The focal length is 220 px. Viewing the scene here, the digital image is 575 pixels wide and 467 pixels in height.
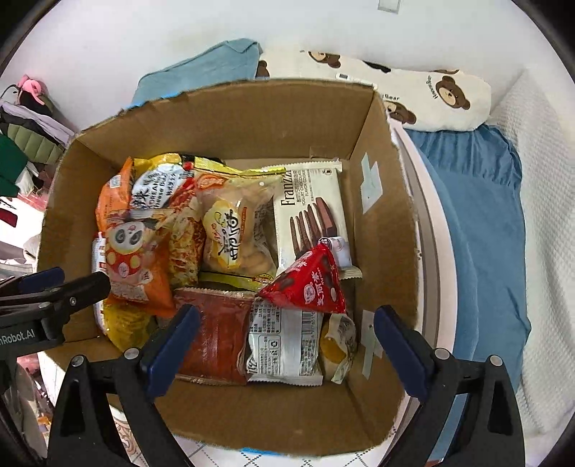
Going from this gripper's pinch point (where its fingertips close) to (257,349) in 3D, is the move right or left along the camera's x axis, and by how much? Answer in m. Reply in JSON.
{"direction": "left", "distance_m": 0.025}

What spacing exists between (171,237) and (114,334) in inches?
4.65

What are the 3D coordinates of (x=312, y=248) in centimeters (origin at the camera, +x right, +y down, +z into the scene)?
(2.1, 0.4, 18.1)

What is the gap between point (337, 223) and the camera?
18.8 centimetres

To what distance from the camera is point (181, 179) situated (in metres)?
0.210

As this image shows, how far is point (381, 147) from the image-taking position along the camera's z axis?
0.467 ft

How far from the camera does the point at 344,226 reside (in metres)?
0.187

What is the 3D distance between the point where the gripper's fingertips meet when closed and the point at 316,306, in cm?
2.7

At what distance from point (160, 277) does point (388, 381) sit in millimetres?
186

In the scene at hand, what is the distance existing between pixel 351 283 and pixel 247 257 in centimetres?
9.7

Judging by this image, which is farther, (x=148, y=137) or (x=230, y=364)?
(x=148, y=137)

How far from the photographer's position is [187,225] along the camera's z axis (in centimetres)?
19.8

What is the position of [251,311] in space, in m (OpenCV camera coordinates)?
(-0.028, 0.055, 0.171)

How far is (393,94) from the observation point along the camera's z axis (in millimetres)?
624

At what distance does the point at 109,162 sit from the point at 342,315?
1.112ft

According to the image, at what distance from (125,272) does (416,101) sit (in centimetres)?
94.6

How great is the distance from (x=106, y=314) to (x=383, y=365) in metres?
0.252

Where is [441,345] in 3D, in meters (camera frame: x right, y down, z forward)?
(0.165, 0.109, 0.175)

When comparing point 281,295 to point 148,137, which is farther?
point 148,137

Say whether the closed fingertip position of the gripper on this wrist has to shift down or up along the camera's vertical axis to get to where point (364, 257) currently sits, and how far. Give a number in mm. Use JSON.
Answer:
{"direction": "up", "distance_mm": 24}

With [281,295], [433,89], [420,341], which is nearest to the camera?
[420,341]

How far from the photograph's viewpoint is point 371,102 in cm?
14.7

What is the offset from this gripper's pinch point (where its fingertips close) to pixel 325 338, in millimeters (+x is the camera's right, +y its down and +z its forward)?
(31, 42, 40)

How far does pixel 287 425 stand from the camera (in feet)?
0.391

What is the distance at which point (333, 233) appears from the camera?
185mm

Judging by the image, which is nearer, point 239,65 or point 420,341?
point 420,341

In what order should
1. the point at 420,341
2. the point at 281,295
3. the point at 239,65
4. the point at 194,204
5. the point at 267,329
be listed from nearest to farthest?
the point at 420,341 < the point at 281,295 < the point at 267,329 < the point at 194,204 < the point at 239,65
